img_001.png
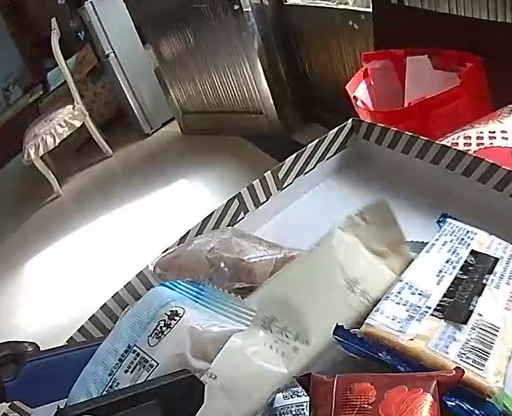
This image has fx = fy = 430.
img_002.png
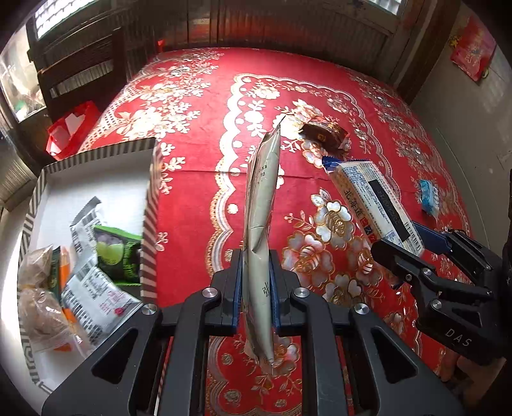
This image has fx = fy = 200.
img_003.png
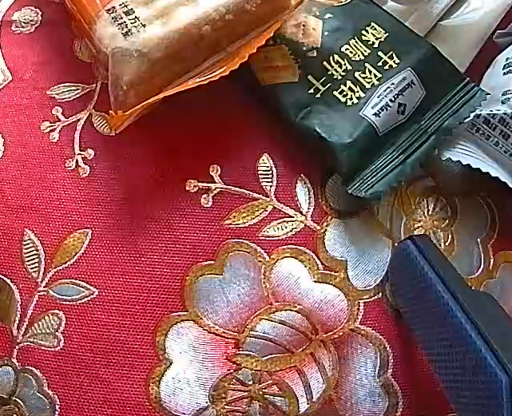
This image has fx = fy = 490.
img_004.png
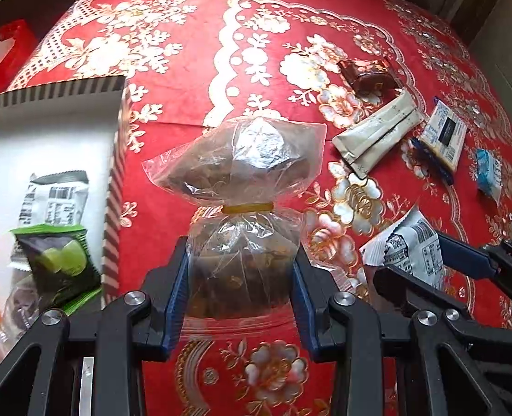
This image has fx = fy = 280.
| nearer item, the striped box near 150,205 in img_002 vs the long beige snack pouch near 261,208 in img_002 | the long beige snack pouch |
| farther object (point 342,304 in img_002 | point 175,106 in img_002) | point 175,106 in img_002 |
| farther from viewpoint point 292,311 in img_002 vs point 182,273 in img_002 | point 182,273 in img_002 |
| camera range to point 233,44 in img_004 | 0.30 m |
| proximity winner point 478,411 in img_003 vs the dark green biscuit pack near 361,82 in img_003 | point 478,411 in img_003 |
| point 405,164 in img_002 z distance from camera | 0.29 m |
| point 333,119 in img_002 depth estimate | 0.31 m |
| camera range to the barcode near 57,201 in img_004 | 0.17 m |
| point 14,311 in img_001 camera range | 1.92 m |
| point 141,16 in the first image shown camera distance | 2.12 m |
